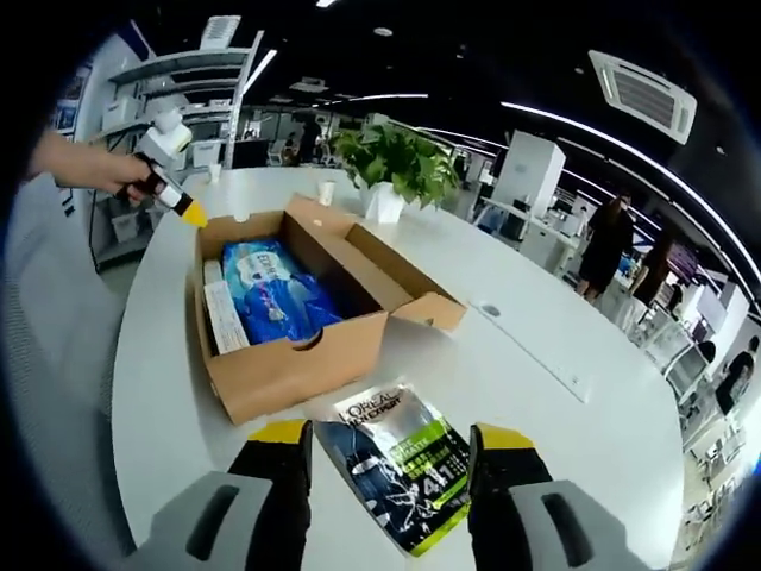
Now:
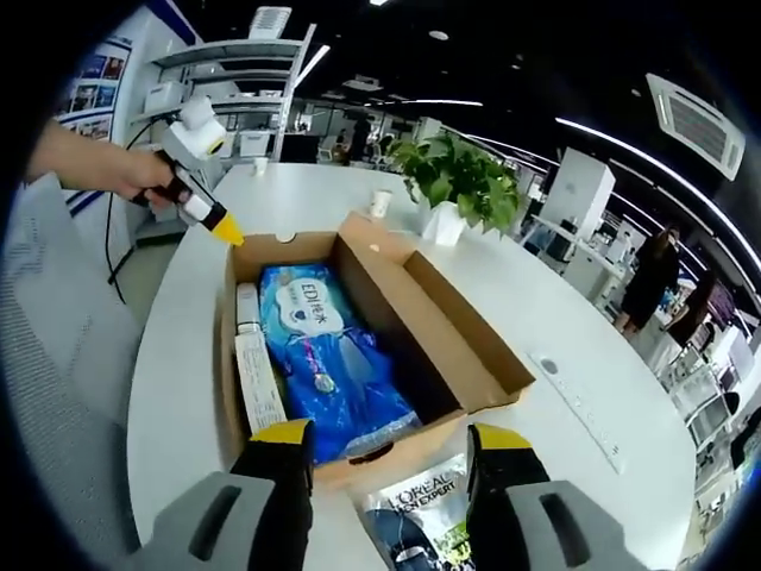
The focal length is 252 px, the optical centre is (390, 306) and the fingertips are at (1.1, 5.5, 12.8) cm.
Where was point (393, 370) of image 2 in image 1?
[331, 298]
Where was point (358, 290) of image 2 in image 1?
[305, 255]
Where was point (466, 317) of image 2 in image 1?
[399, 267]
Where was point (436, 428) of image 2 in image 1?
[358, 320]
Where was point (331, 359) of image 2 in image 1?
[281, 296]
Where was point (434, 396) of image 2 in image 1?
[363, 308]
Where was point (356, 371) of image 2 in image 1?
[300, 301]
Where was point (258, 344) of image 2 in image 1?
[223, 287]
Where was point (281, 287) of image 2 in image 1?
[240, 259]
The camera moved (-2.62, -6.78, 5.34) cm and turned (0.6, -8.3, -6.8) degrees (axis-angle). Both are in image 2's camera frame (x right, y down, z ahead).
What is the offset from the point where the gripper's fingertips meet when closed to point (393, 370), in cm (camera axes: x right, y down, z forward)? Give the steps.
Match in image 1: (331, 298)
Lens distortion: small
Without the rotation = (331, 298) rotated by (-0.6, 8.3, 6.8) degrees = (370, 296)
Disparity in y = 296 - 370 = -74 px
Pixels from centre = 296 - 306 = -10 px
Depth = (focal length × move down - pixels from centre × move ahead) / disparity = (252 × (-6.78) - (-10) × 5.34) / (-74) = (-1708.56 - (-53.4)) / (-74) = -1655.16 / (-74) = 22.4 cm
Right of the camera = (x - centre x) × depth / focal length = (393 - 390) × 22.4 / 252 = 0.3 cm
Down from the camera = (y - centre y) × depth / focal length = (370 - 306) × 22.4 / 252 = 5.7 cm
Offset = (right, down, depth) - fingertips = (0.3, 5.7, 22.4) - (1.1, 5.5, 12.8) = (-0.8, 0.2, 9.6) cm
Between the fingers? no
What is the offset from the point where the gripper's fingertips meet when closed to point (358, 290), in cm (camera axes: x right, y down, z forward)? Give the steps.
Match in image 1: (305, 255)
Lens distortion: too large to triangulate
Estimated depth ≈ 29.7 cm
Right of the camera = (x - centre x) × depth / focal length = (358 - 390) × 29.7 / 252 = -3.8 cm
Down from the camera = (y - centre y) × depth / focal length = (290 - 306) × 29.7 / 252 = -1.9 cm
Offset = (right, down, depth) - fingertips = (-3.8, -1.9, 29.7) - (1.1, 5.5, 12.8) = (-4.9, -7.4, 16.9) cm
Between the fingers? no
